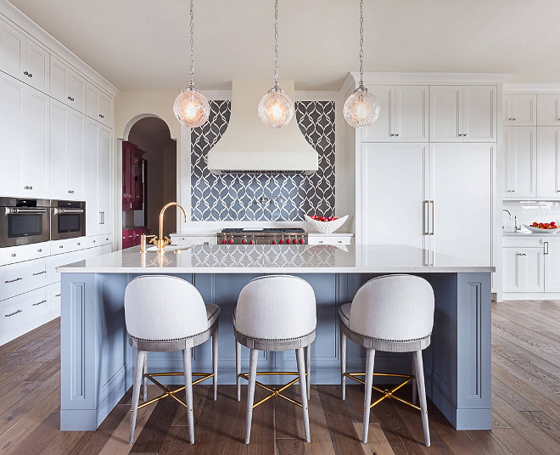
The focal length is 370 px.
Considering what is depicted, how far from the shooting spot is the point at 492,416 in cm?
200

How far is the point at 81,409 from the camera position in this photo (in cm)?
186

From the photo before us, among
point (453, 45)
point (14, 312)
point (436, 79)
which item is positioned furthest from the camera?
point (436, 79)

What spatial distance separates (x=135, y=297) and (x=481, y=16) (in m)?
3.54

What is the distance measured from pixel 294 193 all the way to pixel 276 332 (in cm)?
357

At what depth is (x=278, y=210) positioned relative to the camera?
16.8 feet

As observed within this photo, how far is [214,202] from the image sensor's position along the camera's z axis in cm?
509

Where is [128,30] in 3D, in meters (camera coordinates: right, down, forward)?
(-1.38, -1.80, 3.33)

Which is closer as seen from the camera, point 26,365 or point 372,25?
point 26,365

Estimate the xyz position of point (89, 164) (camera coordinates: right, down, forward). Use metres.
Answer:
(-2.27, -0.75, 4.36)

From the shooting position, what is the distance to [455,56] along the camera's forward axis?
3.94m

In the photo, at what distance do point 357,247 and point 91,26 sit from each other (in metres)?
3.04

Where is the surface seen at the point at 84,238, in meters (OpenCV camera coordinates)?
(-2.27, 0.13, 4.25)

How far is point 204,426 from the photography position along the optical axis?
190 centimetres

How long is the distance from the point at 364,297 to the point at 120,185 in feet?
14.4

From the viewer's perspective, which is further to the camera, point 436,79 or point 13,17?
point 436,79

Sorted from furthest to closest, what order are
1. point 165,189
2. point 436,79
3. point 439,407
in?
point 165,189 → point 436,79 → point 439,407

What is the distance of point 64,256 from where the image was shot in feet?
12.5

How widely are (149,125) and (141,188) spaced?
5.02 ft

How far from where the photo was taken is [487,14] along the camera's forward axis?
3119 millimetres

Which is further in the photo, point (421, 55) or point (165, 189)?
point (165, 189)

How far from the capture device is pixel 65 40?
11.7 feet

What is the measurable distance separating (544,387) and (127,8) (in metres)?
4.09
